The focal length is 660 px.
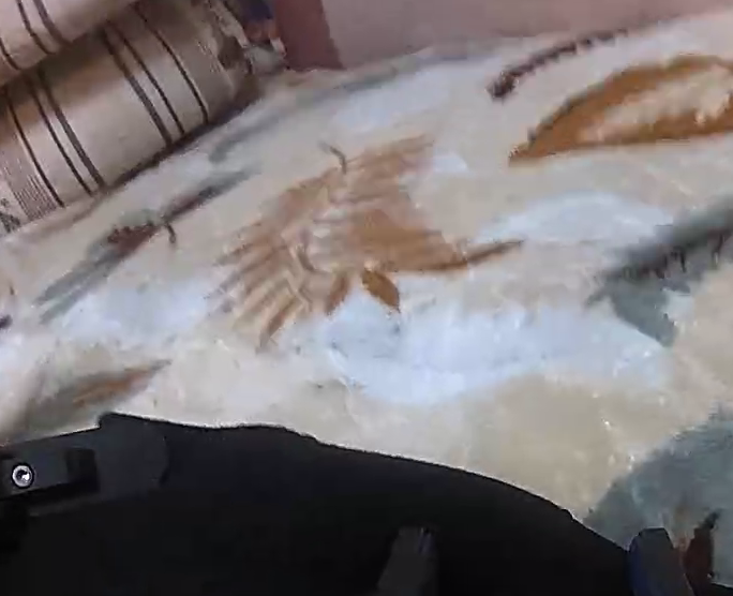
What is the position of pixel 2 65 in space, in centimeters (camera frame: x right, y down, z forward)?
(-28.5, -18.0, 42.8)

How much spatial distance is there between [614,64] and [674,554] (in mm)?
344

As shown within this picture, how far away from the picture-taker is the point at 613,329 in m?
0.177

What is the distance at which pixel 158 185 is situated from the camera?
0.493m

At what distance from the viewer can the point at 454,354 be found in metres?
0.199

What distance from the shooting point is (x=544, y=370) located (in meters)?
0.174

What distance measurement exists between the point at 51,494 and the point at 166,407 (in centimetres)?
9.9

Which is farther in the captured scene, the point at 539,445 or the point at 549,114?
the point at 549,114

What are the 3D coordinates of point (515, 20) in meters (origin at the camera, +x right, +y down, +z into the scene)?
(0.117, -0.244, 0.531)

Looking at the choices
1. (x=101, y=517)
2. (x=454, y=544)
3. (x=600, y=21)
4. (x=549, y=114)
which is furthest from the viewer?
(x=600, y=21)

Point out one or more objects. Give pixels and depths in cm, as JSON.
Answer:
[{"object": "pants", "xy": [260, 549], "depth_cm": 13.1}, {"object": "striped pillow", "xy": [38, 54], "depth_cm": 43.9}]

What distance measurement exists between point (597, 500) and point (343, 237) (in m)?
0.184

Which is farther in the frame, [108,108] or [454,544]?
[108,108]

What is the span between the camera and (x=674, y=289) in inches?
7.28

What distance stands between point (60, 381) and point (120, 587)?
0.583ft

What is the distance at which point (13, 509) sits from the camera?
14.4 cm

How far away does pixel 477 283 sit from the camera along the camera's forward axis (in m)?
0.225

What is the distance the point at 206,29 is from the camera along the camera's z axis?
524mm
